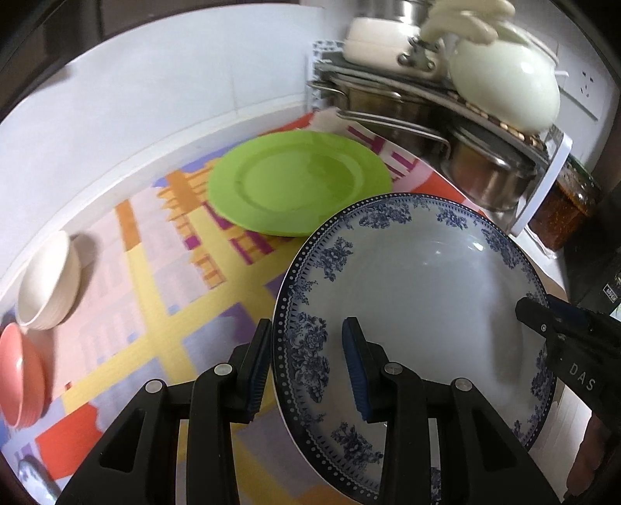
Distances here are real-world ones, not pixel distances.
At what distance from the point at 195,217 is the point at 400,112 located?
0.290m

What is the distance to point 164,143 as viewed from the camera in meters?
0.255

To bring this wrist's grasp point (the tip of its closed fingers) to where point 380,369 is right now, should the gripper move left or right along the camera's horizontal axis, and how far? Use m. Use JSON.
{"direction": "right", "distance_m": 0.026}

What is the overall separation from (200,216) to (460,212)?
253mm

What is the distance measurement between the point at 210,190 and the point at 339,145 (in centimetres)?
18.1

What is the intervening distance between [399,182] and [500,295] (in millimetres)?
190

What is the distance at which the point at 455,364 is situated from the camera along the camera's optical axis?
0.121 metres

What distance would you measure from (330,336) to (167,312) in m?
0.144

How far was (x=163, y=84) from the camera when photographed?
19.5 cm

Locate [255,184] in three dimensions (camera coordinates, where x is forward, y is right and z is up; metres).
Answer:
(0.260, -0.061, 0.092)

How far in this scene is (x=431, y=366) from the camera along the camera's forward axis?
0.396 feet

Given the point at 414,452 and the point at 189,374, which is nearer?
the point at 414,452

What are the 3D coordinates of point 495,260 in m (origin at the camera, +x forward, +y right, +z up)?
(0.150, 0.151, 0.003)

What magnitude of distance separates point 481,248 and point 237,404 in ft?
0.641

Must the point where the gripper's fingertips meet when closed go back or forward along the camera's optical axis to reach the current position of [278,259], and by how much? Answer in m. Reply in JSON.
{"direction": "forward", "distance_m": 0.076}

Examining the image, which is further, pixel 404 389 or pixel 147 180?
pixel 147 180

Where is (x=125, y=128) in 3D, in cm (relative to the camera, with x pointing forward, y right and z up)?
(20.0, -23.3, 17.3)

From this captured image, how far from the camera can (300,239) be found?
0.220 meters

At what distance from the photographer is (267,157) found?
11.50 inches

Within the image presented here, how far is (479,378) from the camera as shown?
0.365 feet

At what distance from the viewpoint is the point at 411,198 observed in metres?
0.167

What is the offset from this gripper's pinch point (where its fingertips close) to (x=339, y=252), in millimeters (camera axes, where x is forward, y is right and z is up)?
(14, 19, 42)

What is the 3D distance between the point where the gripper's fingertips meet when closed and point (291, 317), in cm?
1.9

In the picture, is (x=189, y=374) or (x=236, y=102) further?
(x=236, y=102)

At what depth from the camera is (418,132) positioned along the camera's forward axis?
24.8 centimetres

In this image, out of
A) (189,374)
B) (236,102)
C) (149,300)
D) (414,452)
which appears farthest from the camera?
(236,102)

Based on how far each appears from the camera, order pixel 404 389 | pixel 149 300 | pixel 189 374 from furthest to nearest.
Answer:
pixel 149 300 > pixel 189 374 > pixel 404 389
